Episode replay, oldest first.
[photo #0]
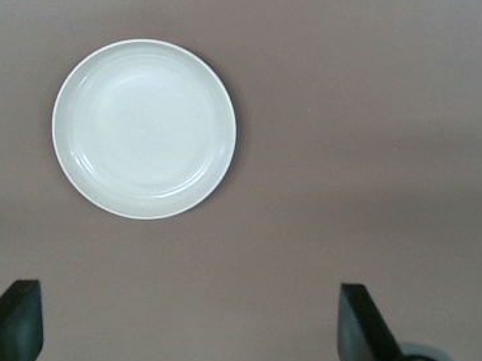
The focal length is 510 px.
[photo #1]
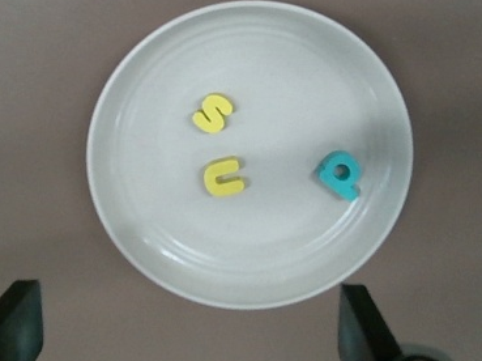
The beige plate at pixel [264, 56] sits 308 mm from the camera.
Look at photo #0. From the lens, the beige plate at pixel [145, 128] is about 564 mm away.
